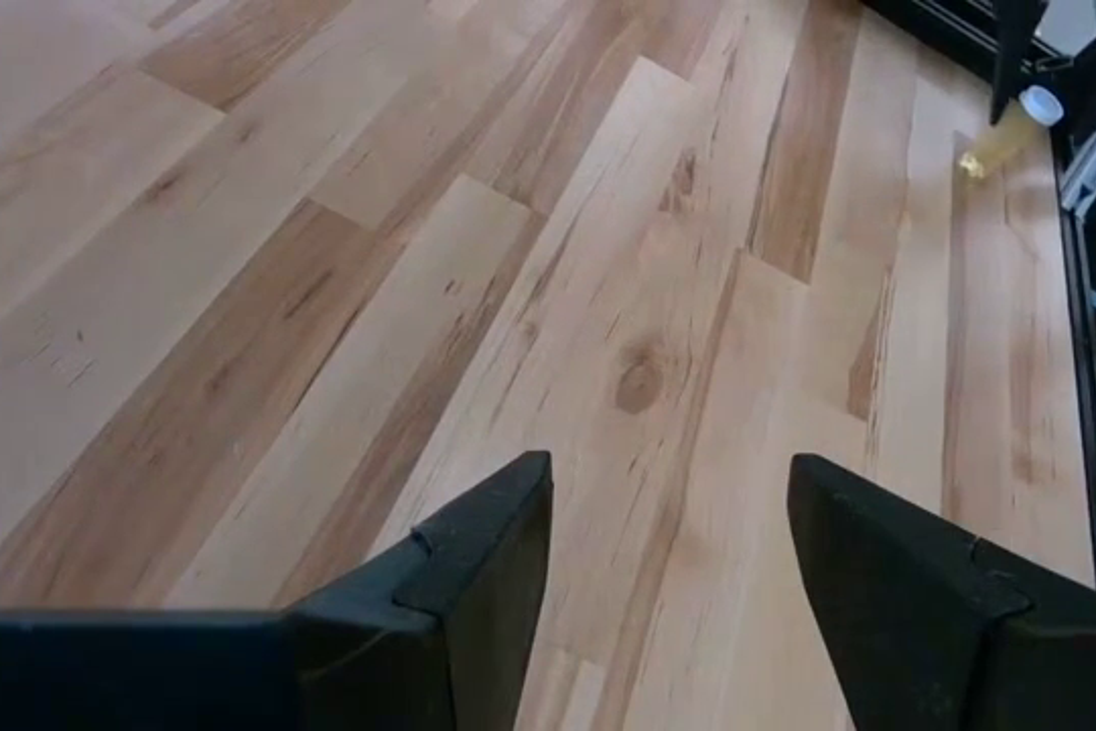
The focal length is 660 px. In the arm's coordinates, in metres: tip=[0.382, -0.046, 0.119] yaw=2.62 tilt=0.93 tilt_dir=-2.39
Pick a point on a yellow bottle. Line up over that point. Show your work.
Yellow bottle: at (1032, 112)
Going straight down, the gripper lands at: (513, 617)
Error right in the picture: about 0.285 m
Error up in the picture: about 0.301 m
Picture right, in the arm's axes = (cos(yaw), sin(yaw)) = (cos(2.62), sin(2.62)) = (-0.867, 0.498)
Picture up, in the arm's axes = (-sin(yaw), cos(yaw)) = (-0.498, -0.867)
Move = error right * picture right + error up * picture up = 0.285 * (-0.867, 0.498) + 0.301 * (-0.498, -0.867) = (-0.397, -0.119) m
Target = tip + move = (0.382, -0.046) + (-0.397, -0.119) = (-0.015, -0.165) m
Distance to move = sqrt((-0.397)^2 + (-0.119)^2) = 0.414 m
Lined up before the move (within 0.02 m)? 0.414 >= 0.02, so no
